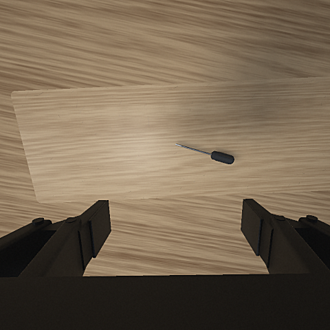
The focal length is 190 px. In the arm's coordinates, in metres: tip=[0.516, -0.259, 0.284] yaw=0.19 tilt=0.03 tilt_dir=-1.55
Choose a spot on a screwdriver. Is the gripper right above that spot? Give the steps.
Screwdriver: at (215, 155)
Spot straight below the gripper: (176, 151)
Error right in the picture ≈ 0.067 m
Error up in the picture ≈ -0.004 m
Picture right, in the arm's axes = (cos(yaw), sin(yaw)) = (cos(0.19), sin(0.19)) = (0.982, 0.189)
Picture up, in the arm's axes = (-sin(yaw), cos(yaw)) = (-0.189, 0.982)
Move = error right × picture right + error up × picture up = 0.067 × (0.982, 0.189) + (-0.004) × (-0.189, 0.982) = (0.067, 0.009) m
Goal = tip + move = (0.516, -0.259) + (0.067, 0.009) = (0.583, -0.250) m
Length of the move = √(0.067² + 0.009²) = 0.068 m
Lined up (within 0.02 m)? 0.068 ≥ 0.02, so no
